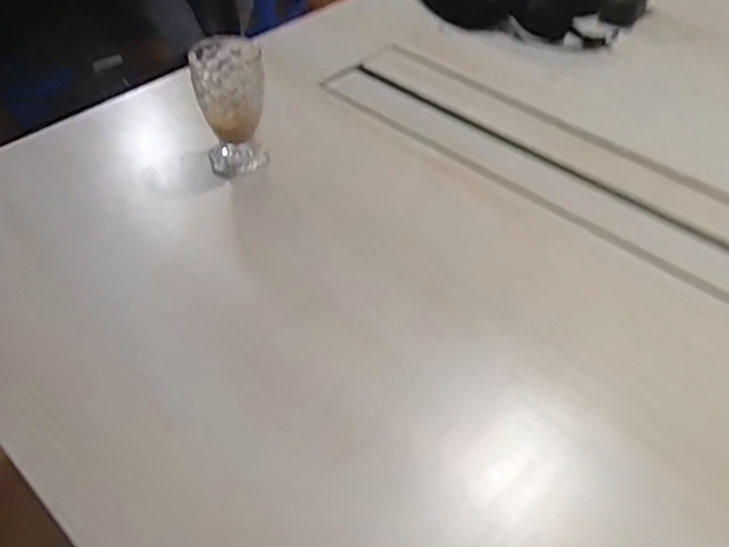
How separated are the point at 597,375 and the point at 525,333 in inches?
2.95

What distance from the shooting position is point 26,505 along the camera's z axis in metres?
1.250

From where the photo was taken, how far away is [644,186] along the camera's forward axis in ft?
2.388

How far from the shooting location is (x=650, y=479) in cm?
59.0

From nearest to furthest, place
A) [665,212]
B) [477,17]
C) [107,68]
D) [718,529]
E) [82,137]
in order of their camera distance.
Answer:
[718,529] < [665,212] < [82,137] < [477,17] < [107,68]

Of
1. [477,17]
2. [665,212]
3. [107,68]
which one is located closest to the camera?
[665,212]

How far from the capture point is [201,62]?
661 mm

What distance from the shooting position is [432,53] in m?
0.963

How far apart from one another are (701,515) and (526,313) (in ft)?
0.735

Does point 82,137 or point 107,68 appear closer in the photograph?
point 82,137

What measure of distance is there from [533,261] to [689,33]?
0.591 metres

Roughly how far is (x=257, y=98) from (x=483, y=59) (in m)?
0.397

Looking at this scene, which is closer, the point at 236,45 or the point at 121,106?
the point at 236,45

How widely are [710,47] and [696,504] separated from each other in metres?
0.728

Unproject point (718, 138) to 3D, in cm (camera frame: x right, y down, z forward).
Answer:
(44.8, -17.1, 85.4)

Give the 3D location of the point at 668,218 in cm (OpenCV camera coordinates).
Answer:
(31.5, -5.7, 69.9)

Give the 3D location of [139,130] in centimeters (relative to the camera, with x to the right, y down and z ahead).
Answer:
(-27.3, -17.3, 81.8)

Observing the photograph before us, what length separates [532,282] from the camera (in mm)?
642

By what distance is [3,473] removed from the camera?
4.142ft

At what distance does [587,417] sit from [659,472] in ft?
0.245

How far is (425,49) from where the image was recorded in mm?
963

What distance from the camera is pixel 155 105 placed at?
0.859 metres

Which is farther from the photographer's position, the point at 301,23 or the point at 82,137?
the point at 301,23
